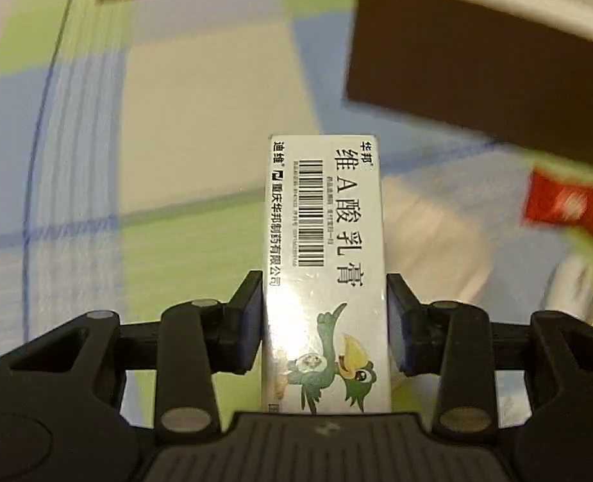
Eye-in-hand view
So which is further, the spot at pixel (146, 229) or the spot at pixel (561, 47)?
the spot at pixel (146, 229)
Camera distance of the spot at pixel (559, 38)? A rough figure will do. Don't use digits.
two hundred thirty-four millimetres
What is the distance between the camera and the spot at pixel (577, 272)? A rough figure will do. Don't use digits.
two hundred fifty-seven millimetres
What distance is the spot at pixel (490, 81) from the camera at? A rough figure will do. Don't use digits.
two hundred eighty-four millimetres
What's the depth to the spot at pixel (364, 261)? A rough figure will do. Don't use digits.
one hundred forty-four millimetres
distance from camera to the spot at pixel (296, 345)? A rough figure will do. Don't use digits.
one hundred thirty-six millimetres
